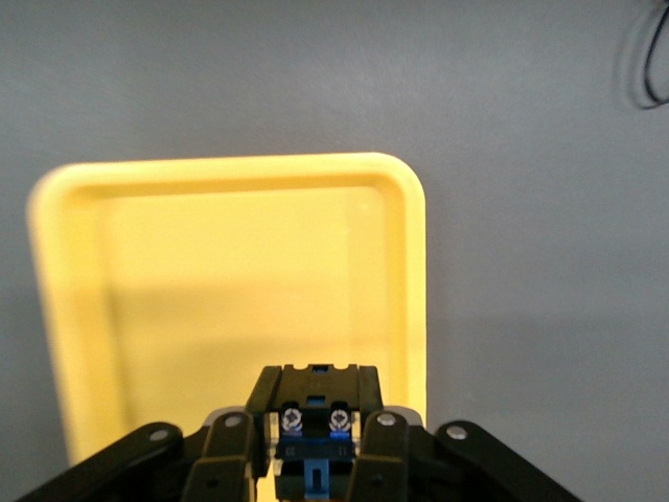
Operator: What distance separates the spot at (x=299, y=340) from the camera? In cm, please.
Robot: Maybe 32.8 cm.
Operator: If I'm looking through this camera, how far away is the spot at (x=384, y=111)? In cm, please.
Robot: Looks like 30.2 cm.
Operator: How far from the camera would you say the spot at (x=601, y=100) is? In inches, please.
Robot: Estimated at 12.2 in.
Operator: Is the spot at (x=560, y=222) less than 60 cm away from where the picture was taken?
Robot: yes
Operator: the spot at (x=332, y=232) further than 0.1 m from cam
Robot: yes
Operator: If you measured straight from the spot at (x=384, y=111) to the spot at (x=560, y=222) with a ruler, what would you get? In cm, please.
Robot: Best guess: 16.9 cm.
